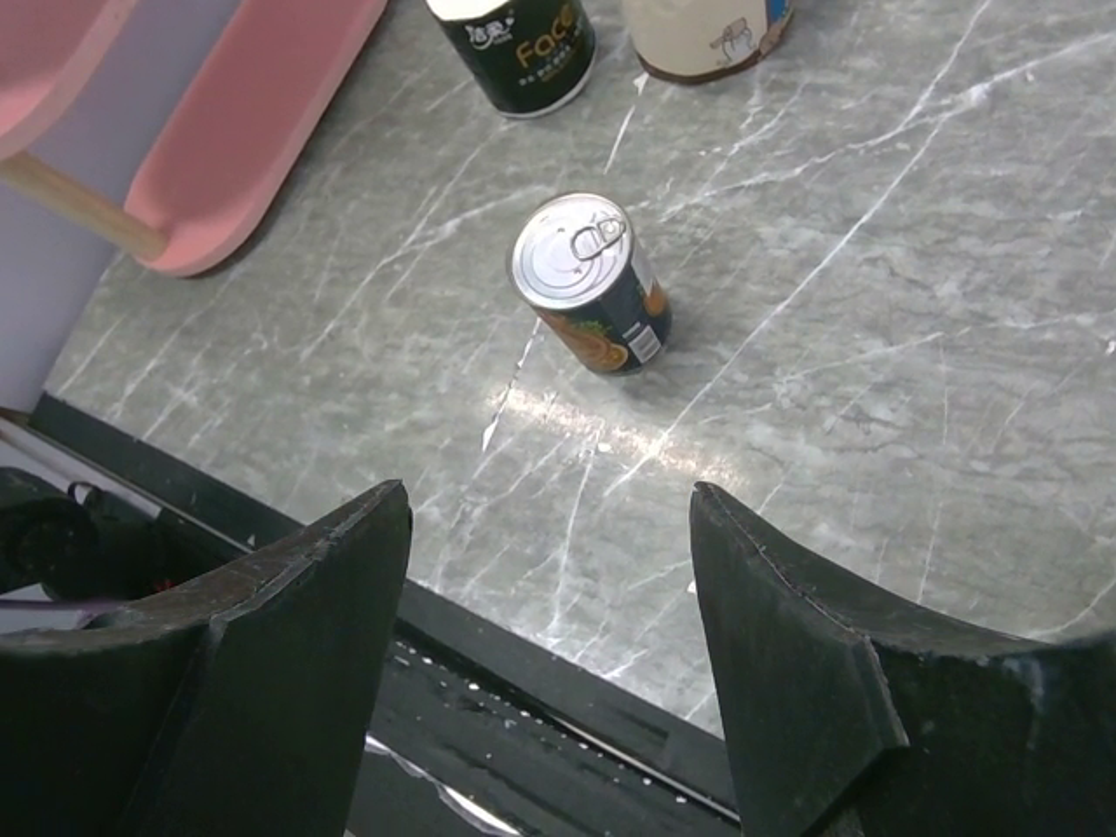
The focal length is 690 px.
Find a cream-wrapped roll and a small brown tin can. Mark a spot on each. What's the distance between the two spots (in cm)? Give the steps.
Cream-wrapped roll: pixel (687, 39), depth ≈ 47.2 cm
Small brown tin can: pixel (579, 265), depth ≈ 37.6 cm
Gap in the image plane ≈ 19.4 cm
Depth gap = 47.2 - 37.6 = 9.6 cm
Straight-line distance = √(gap in the image plane² + depth gap²) = √(19.4² + 9.6²) = 21.6 cm
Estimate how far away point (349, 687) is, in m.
0.11
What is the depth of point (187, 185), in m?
0.65
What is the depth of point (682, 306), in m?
0.47
